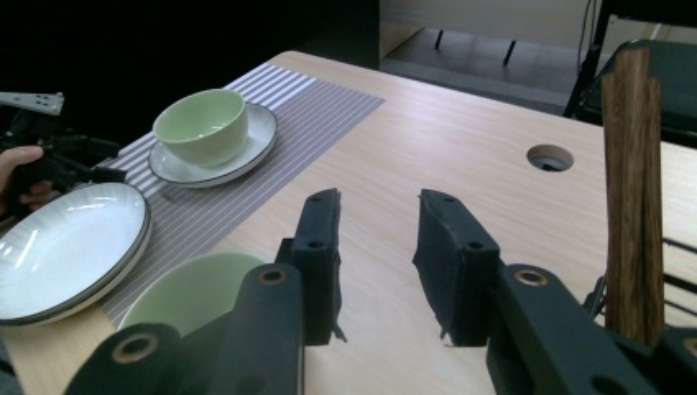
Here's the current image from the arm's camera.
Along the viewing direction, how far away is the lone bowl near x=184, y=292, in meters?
Around 0.282 m.
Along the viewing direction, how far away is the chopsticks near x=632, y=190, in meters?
Around 0.159 m.
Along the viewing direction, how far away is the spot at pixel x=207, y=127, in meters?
Around 0.520 m.
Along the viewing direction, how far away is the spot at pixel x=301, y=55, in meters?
Around 0.715 m.
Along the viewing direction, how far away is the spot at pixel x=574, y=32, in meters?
Around 1.323 m.
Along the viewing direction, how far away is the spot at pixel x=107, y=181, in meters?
Around 0.479 m.
